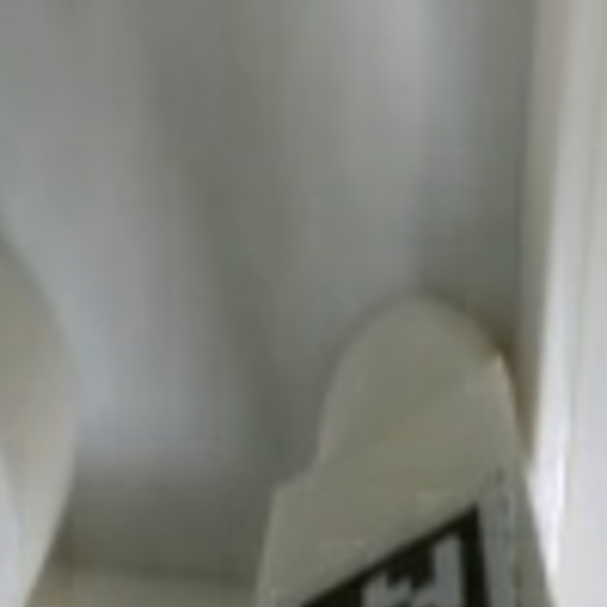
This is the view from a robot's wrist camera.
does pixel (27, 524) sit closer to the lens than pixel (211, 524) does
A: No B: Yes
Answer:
B
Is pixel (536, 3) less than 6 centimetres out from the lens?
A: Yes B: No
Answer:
B
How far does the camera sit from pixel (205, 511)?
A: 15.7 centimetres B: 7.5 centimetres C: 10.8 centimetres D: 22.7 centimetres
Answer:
A
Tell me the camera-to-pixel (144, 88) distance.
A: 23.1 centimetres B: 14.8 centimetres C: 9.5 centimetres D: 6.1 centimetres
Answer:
B
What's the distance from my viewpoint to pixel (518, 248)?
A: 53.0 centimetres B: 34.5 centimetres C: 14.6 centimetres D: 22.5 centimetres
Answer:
C
